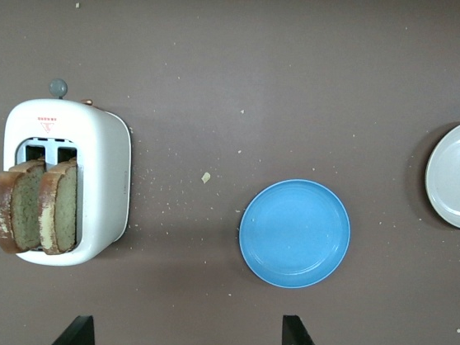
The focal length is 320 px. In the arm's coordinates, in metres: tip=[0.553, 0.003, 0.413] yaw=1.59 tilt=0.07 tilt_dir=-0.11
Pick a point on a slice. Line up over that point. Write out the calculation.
Slice: at (15, 210)
Going straight down, the gripper lands at: (206, 198)
Error right in the image ≈ -0.209 m
Error up in the image ≈ 0.025 m, ignoring height (the point only appears below the landing spot because of the viewpoint)
Image right, in the arm's axes = (cos(yaw), sin(yaw)) = (cos(1.59), sin(1.59)) = (-0.019, 1.000)
Image up, in the arm's axes = (-sin(yaw), cos(yaw)) = (-1.000, -0.019)
Move = error right * image right + error up * image up = -0.209 * (-0.019, 1.000) + 0.025 * (-1.000, -0.019) = (-0.021, -0.209) m
Goal = tip + move = (0.553, 0.003) + (-0.021, -0.209) = (0.532, -0.206) m
Distance to move = sqrt((-0.021)^2 + (-0.209)^2) = 0.210 m
Lined up to begin with (within 0.02 m)? 0.210 >= 0.02, so no
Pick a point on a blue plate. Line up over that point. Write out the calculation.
Blue plate: at (295, 223)
Going straight down, the gripper lands at: (206, 198)
Error right in the image ≈ 0.161 m
Error up in the image ≈ -0.046 m
Image right, in the arm's axes = (cos(yaw), sin(yaw)) = (cos(1.59), sin(1.59)) = (-0.019, 1.000)
Image up, in the arm's axes = (-sin(yaw), cos(yaw)) = (-1.000, -0.019)
Move = error right * image right + error up * image up = 0.161 * (-0.019, 1.000) + (-0.046) * (-1.000, -0.019) = (0.043, 0.162) m
Goal = tip + move = (0.553, 0.003) + (0.043, 0.162) = (0.596, 0.165) m
Distance to move = sqrt(0.043^2 + 0.162^2) = 0.168 m
Lined up to begin with (within 0.02 m)? 0.168 >= 0.02, so no
